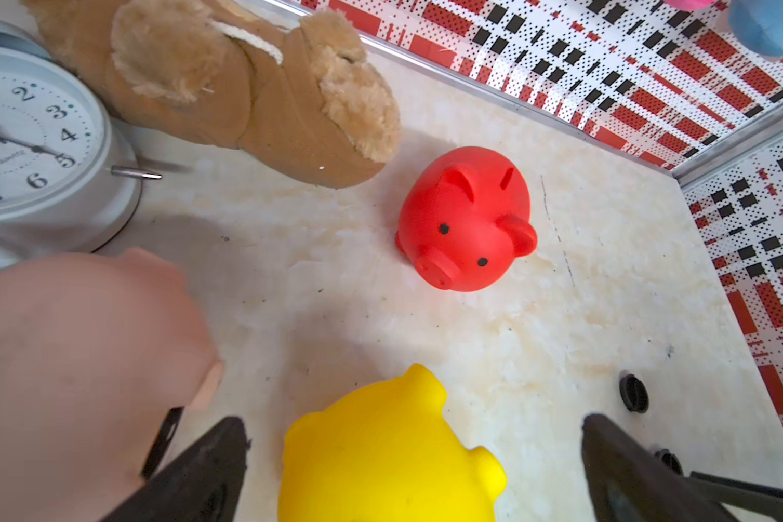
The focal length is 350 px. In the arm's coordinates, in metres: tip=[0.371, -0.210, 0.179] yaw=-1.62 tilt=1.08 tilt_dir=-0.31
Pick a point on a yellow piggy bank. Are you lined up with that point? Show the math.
Yellow piggy bank: pixel (390, 495)
Spot straight below the gripper: (296, 451)
Error right in the picture ≈ 0.023 m
Error up in the picture ≈ -0.017 m
Picture right, in the arm's axes = (cos(yaw), sin(yaw)) = (cos(-1.62), sin(-1.62)) = (-0.049, -0.999)
Picture up, in the arm's axes = (-sin(yaw), cos(yaw)) = (0.999, -0.049)
Move = error right · picture right + error up · picture up = 0.023 · (-0.049, -0.999) + (-0.017) · (0.999, -0.049) = (-0.018, -0.022) m
Target = tip + move = (0.371, -0.210) + (-0.018, -0.022) = (0.353, -0.232) m
Length of the move = √((-0.018)² + (-0.022)²) = 0.028 m
Lined up (within 0.02 m)? 0.028 ≥ 0.02, so no
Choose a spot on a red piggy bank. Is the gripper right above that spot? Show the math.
Red piggy bank: pixel (463, 233)
Spot straight below the gripper: (296, 451)
Error right in the picture ≈ 0.080 m
Error up in the picture ≈ 0.125 m
Picture right, in the arm's axes = (cos(yaw), sin(yaw)) = (cos(-1.62), sin(-1.62)) = (-0.049, -0.999)
Picture up, in the arm's axes = (-sin(yaw), cos(yaw)) = (0.999, -0.049)
Move = error right · picture right + error up · picture up = 0.080 · (-0.049, -0.999) + 0.125 · (0.999, -0.049) = (0.121, -0.086) m
Target = tip + move = (0.371, -0.210) + (0.121, -0.086) = (0.492, -0.296) m
Length of the move = √(0.121² + (-0.086)²) = 0.148 m
Lined up (within 0.02 m)? 0.148 ≥ 0.02, so no
